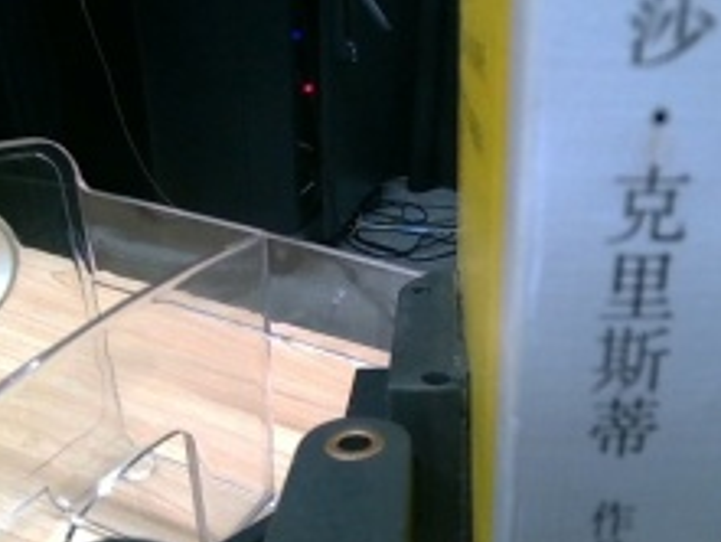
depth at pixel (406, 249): 69 in
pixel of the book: (650, 295)
